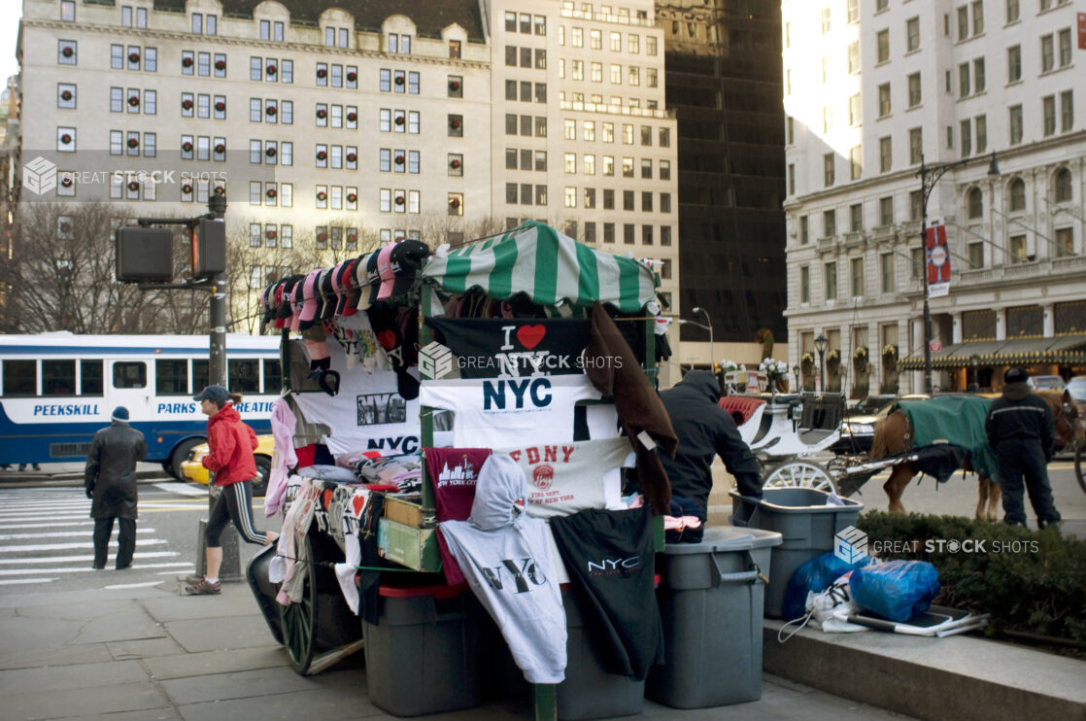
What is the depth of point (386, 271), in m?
6.39
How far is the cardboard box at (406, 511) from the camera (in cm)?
630.9
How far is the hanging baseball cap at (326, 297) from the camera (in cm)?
773.4
